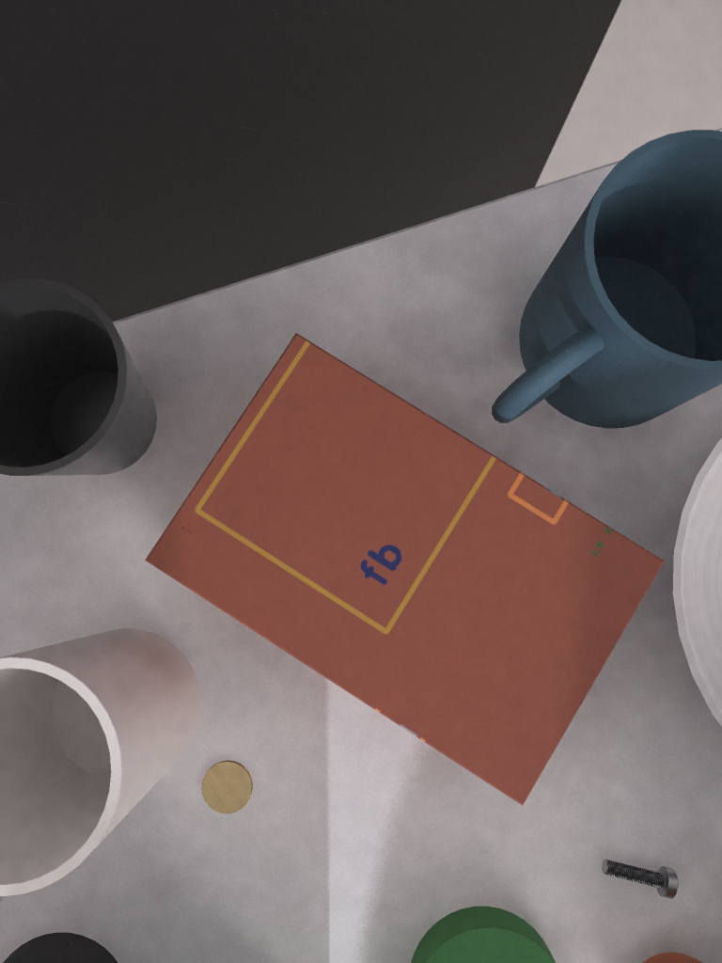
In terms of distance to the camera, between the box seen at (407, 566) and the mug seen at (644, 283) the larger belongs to the mug.
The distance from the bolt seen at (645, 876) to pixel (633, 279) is 25.8 cm.
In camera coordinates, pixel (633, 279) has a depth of 33.9 cm.
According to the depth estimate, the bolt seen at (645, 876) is 30.4 cm from the camera.
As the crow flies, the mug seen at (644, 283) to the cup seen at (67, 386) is 26.7 cm.
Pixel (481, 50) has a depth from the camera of 56.5 cm.
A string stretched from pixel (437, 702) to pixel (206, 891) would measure 14.2 cm.
